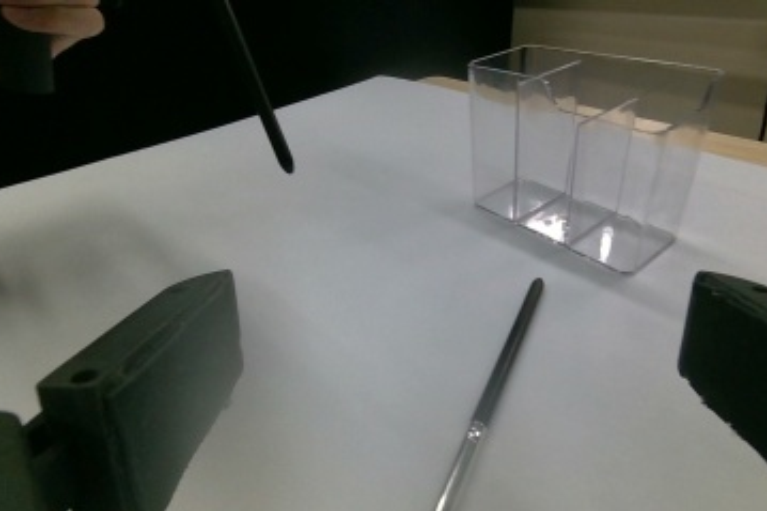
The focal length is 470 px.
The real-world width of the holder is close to 13.1 centimetres.
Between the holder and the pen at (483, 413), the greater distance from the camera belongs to the holder.
